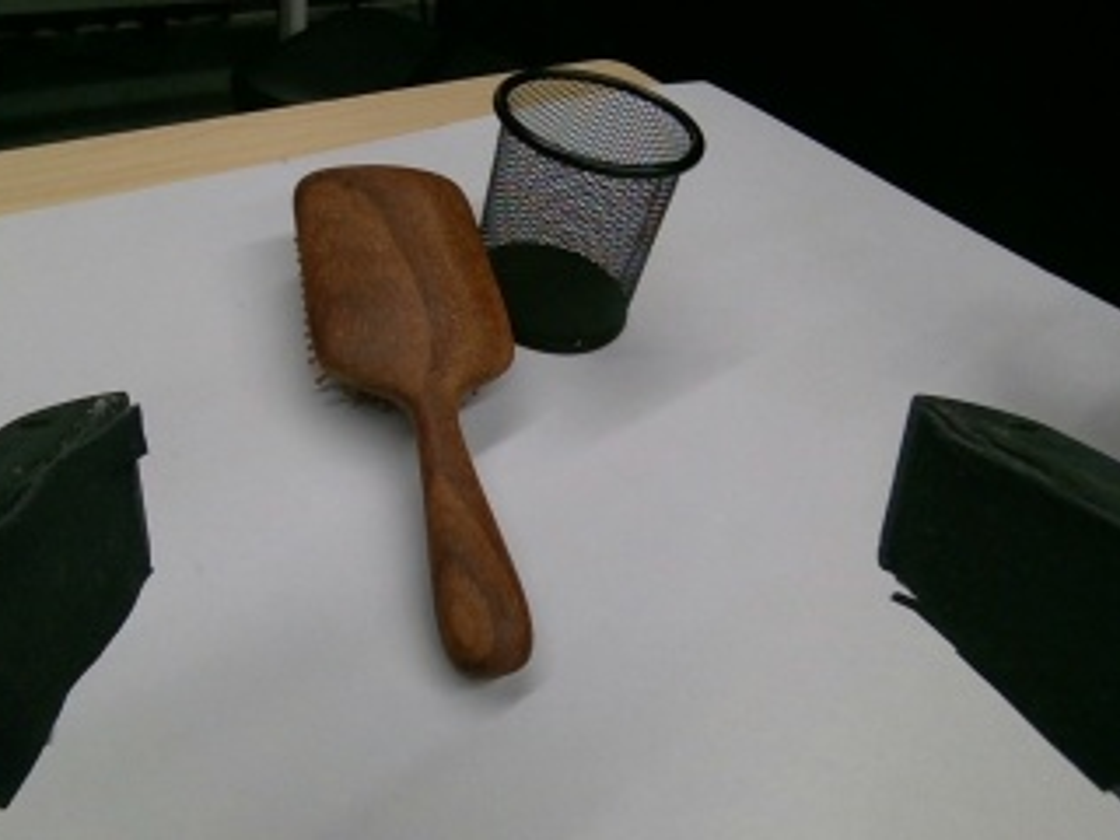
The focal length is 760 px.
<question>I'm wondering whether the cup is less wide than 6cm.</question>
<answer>No</answer>
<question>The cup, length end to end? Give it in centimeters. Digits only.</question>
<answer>12.6</answer>
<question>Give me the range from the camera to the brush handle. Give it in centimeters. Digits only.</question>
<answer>23.4</answer>
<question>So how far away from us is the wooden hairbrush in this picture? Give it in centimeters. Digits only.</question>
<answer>29.7</answer>
